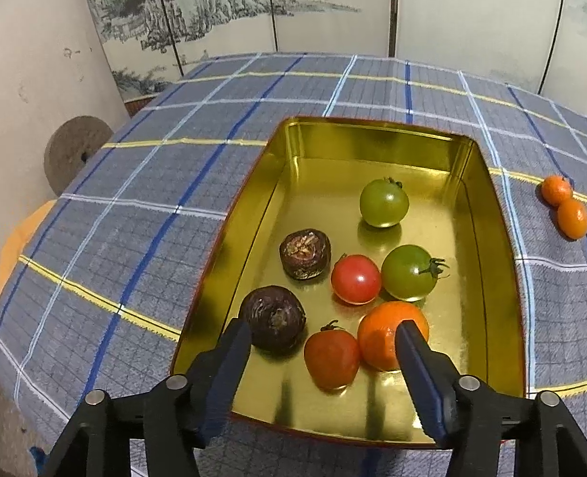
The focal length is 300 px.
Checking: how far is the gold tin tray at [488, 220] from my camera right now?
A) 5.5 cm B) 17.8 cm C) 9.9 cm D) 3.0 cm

B

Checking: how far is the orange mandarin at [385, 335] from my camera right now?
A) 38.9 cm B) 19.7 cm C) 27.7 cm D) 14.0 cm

D

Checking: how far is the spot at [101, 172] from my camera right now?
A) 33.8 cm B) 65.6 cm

A

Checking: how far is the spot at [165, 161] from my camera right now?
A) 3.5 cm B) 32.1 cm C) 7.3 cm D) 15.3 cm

B

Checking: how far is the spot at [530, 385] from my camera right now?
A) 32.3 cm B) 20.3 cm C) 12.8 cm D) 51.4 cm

C

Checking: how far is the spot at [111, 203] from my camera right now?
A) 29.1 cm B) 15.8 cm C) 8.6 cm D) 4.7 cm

A

